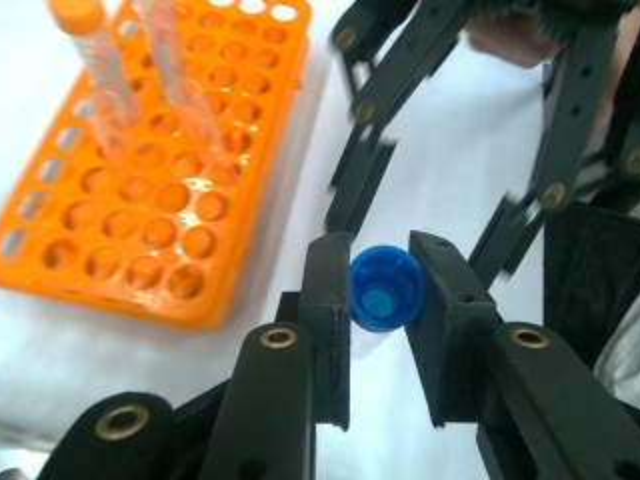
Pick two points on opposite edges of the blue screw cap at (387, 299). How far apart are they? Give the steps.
Actual size ≈ 1.9 cm
Endpoints: (387, 245), (387, 331)
Size in pixels = 331 - 245 = 86 px
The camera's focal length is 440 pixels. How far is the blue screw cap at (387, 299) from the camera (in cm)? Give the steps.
Depth = focal length * actual size / size in pixels = 440 * 1.9 / 86 = 9.7 cm
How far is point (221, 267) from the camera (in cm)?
22.8
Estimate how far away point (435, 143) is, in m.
0.33
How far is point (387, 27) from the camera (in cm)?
14.5
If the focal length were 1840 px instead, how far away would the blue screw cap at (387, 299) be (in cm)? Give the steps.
Depth = focal length * actual size / size in pixels = 1840 * 1.9 / 86 = 40.7 cm
